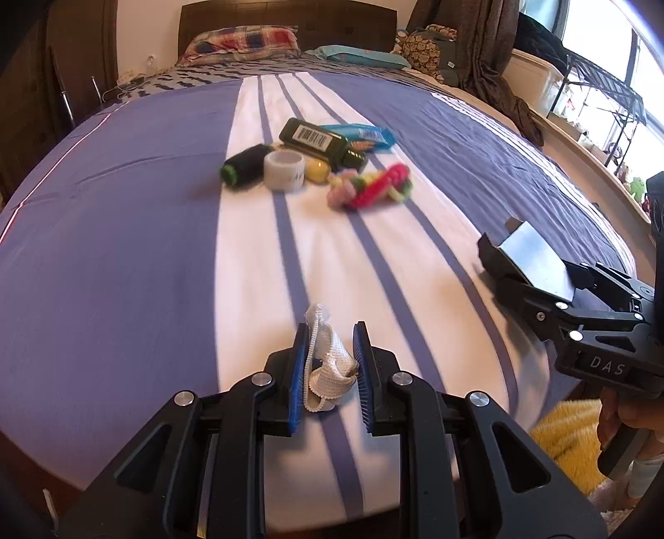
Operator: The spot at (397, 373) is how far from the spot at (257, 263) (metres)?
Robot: 0.106 metres
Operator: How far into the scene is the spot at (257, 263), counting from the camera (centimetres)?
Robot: 15.0 centimetres
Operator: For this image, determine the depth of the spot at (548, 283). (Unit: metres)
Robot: 0.114 metres
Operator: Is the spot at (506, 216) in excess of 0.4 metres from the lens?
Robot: No
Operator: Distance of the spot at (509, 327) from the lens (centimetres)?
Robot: 13.4 centimetres
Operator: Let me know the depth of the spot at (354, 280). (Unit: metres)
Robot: 0.148 metres
